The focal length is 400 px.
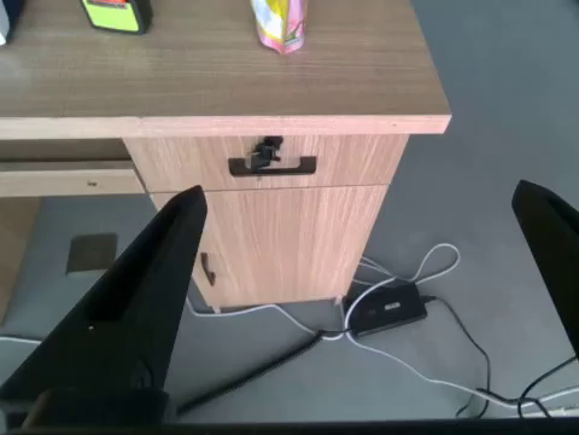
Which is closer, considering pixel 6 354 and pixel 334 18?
pixel 334 18

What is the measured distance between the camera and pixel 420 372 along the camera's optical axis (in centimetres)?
104.5

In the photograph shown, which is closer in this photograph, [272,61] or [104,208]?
[272,61]

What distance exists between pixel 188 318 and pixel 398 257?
0.613 meters

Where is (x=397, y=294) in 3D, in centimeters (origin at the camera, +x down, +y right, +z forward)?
(21.7, 30.7, 109.4)

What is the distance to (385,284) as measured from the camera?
1.110 meters

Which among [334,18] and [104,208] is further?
[104,208]

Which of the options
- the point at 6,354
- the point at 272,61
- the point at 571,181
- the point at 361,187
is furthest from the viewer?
the point at 571,181

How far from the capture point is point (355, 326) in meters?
1.060

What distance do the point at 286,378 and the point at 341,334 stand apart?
183 mm

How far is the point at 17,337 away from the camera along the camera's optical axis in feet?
3.226

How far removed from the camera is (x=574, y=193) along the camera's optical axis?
1280 mm

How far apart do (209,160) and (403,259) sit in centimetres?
79.7

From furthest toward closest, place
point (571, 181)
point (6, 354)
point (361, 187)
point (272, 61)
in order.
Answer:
point (571, 181), point (6, 354), point (361, 187), point (272, 61)

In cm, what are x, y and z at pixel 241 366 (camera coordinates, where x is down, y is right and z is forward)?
(37.3, -11.7, 100.2)

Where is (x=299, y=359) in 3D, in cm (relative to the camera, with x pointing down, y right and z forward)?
(36.8, 2.9, 102.7)

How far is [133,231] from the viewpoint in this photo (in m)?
1.116

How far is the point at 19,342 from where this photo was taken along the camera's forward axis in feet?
3.208

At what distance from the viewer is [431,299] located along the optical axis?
43.27 inches

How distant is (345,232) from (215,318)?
507mm

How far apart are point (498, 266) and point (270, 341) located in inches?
28.16

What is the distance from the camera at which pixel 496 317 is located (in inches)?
42.23

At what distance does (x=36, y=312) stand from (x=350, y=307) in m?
0.778
